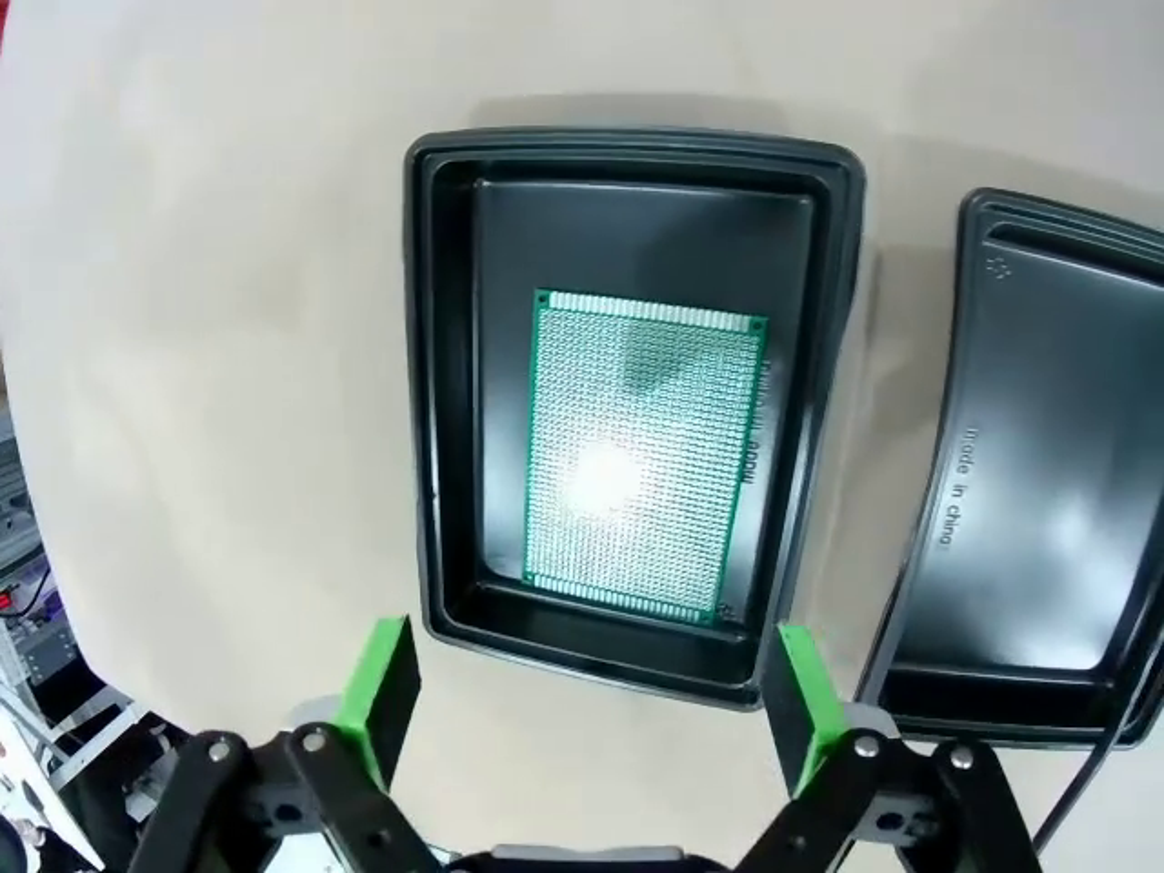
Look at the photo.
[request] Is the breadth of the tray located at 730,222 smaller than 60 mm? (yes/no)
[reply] No.
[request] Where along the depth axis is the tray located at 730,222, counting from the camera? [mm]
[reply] 195 mm.
